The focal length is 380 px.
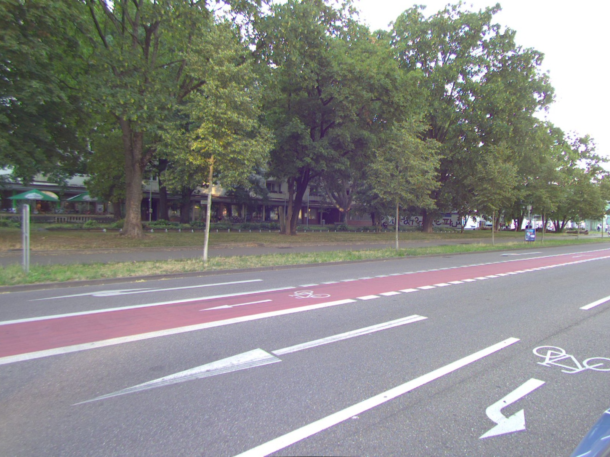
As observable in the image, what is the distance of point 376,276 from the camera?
35.1 ft

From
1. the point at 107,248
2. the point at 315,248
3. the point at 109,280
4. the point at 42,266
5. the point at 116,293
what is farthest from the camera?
the point at 315,248

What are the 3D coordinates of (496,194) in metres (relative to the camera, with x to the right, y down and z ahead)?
(12.77, -2.15, 24.90)

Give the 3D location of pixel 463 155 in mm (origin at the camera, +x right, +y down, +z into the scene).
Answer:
(11757, -5203, 27655)

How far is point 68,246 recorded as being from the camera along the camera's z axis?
14384 millimetres

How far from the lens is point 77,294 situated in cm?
780

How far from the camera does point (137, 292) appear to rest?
8.03m

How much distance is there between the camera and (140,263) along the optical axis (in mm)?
11775

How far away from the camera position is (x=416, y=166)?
1791 cm

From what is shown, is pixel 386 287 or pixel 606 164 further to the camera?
pixel 606 164

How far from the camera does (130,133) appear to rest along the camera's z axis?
18217mm

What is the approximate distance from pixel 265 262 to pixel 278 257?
1.81 metres

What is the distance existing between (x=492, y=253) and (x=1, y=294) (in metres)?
19.8

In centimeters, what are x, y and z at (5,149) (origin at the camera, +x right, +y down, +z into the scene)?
(-819, -207, 1051)

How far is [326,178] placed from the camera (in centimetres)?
2484

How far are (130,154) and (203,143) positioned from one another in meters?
8.38

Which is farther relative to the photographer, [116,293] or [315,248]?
[315,248]

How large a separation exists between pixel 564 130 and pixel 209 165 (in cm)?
5610

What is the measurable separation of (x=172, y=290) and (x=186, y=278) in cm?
189

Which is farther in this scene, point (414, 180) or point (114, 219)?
point (114, 219)

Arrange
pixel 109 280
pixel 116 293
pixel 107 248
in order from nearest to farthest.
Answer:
pixel 116 293, pixel 109 280, pixel 107 248

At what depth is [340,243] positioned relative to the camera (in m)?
22.1

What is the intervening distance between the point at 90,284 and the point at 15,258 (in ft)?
16.2
